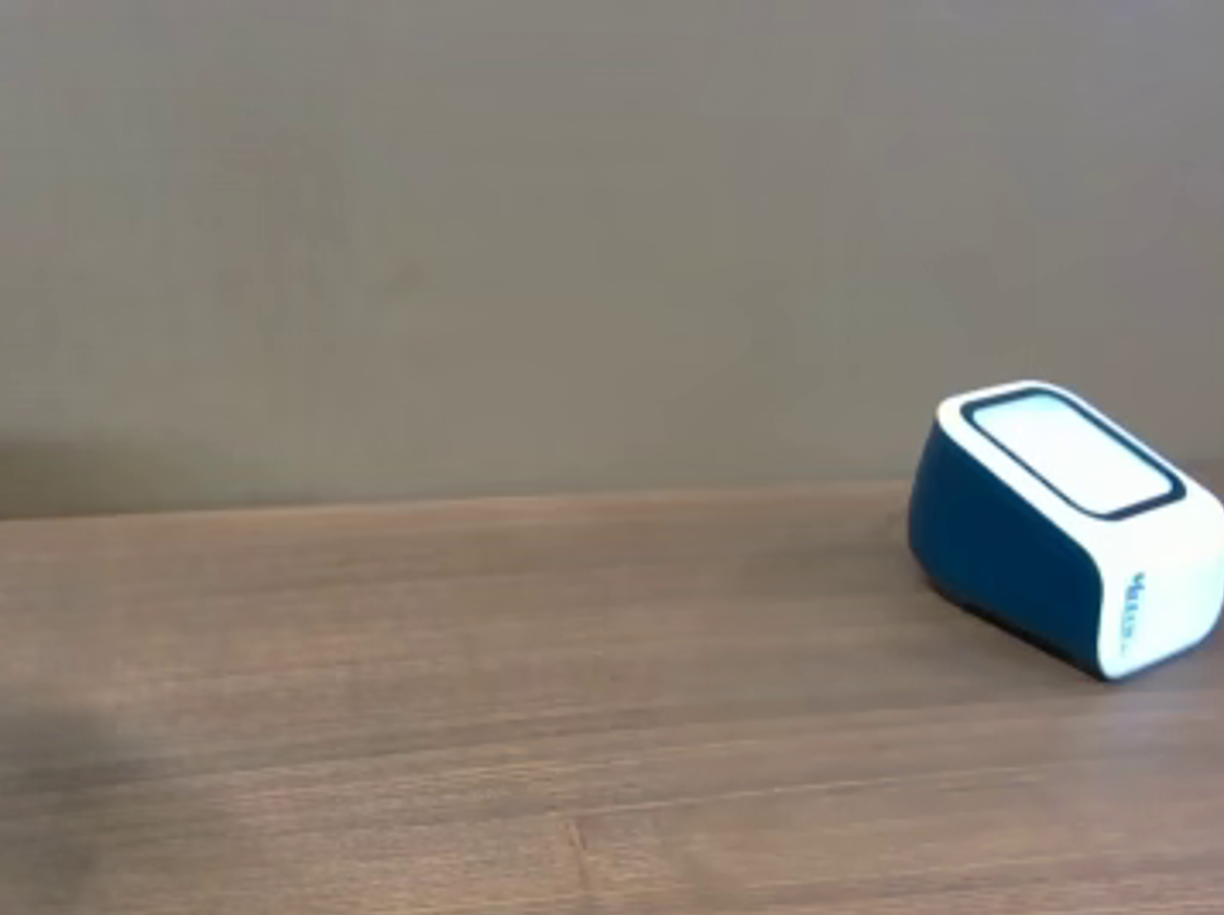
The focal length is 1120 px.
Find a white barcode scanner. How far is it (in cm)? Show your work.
Pixel: (1068, 529)
Opposite edges: (924, 454), (1222, 603)
Apparent size = √((1222 - 924)² + (603 - 454)²) = 333 px
Physical size ≈ 13.7 cm
Distance from the camera = focal length · physical size / apparent size = 1120 · 13.7 / 333 = 46.1 cm
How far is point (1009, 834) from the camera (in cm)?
37.9
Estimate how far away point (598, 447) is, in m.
0.64
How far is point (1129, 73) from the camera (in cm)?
56.0
